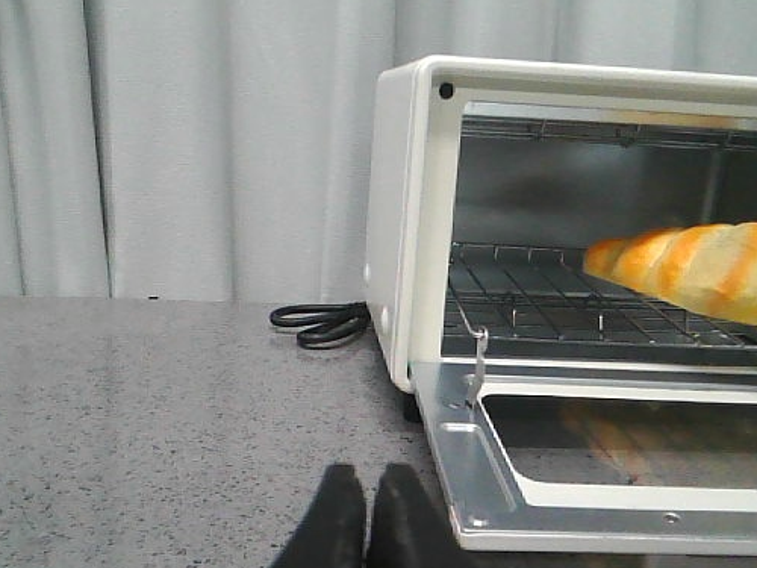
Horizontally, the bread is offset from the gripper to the right.
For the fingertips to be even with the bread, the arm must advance 28.1 centimeters.
